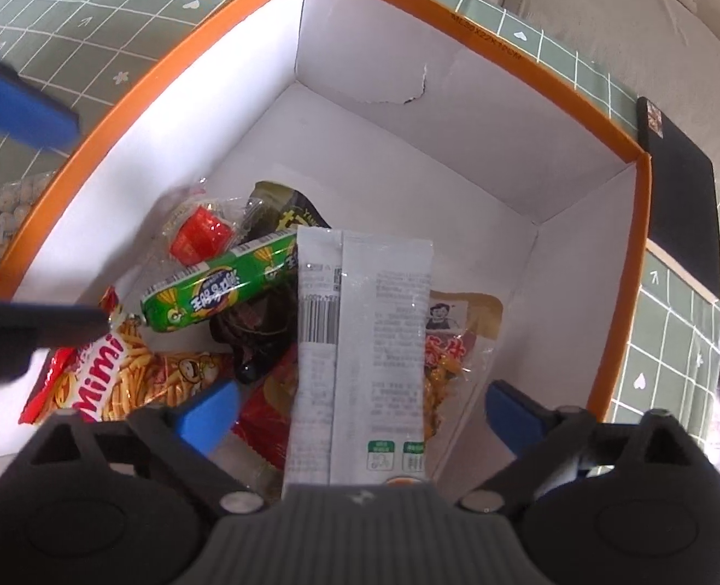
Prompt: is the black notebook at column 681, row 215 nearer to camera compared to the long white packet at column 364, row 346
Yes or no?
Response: No

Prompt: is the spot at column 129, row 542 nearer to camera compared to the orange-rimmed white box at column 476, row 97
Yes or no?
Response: Yes

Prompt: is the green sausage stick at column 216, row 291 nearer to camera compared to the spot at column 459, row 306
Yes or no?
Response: Yes

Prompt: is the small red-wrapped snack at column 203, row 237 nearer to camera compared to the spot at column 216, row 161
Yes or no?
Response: Yes

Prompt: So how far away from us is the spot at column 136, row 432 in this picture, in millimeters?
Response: 73 millimeters

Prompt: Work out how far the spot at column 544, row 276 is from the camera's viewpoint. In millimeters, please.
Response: 232 millimeters

